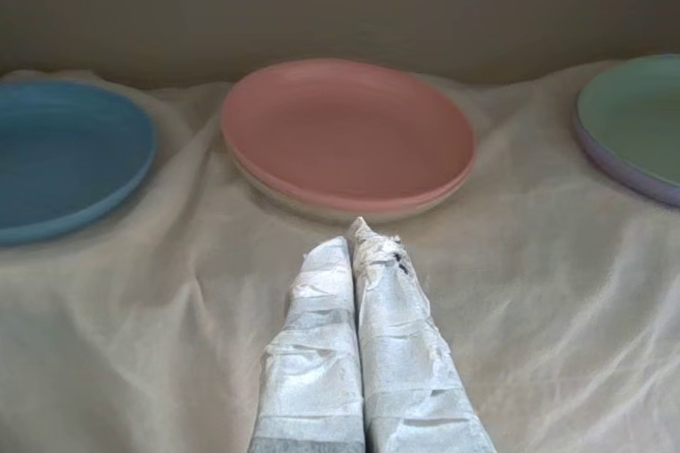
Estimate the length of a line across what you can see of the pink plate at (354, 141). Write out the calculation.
Physical size ≈ 18.5 cm
Edge pixels: (221, 118), (473, 162)
Apparent size = √((473 − 221)² + (162 − 118)²) = 256 px
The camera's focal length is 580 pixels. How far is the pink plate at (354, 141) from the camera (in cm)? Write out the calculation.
Distance = focal length × physical size / apparent size = 580 × 18.5 / 256 = 41.9 cm
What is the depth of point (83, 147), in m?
0.45
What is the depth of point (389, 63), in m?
0.60
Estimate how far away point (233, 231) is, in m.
0.39
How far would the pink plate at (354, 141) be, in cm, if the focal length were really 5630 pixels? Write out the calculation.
Distance = focal length × physical size / apparent size = 5630 × 18.5 / 256 = 406.9 cm
